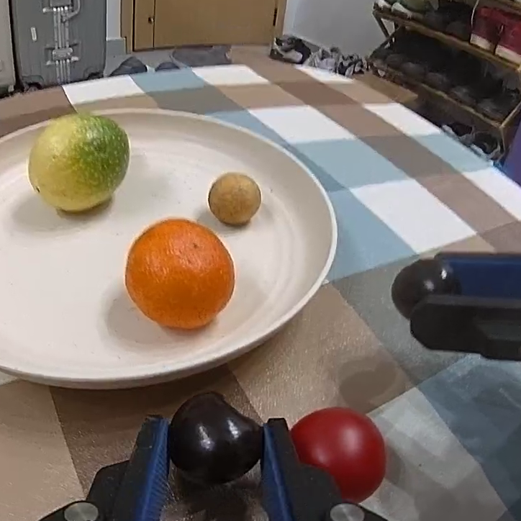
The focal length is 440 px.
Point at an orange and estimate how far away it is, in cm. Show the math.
Position in the image: (180, 271)
Edges: (140, 234), (218, 312)
Size in pixels = sqrt((218 - 140)**2 + (312 - 234)**2) = 110 px
Physical size ~ 3.9 cm
Distance from the camera = focal length * physical size / size in pixels = 440 * 3.9 / 110 = 15.6 cm
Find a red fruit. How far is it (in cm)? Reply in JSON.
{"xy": [336, 440], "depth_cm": 11.8}
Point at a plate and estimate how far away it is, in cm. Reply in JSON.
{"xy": [16, 281], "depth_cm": 18.3}
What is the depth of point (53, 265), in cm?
19.1
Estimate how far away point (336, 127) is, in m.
0.332
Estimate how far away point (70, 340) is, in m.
0.165
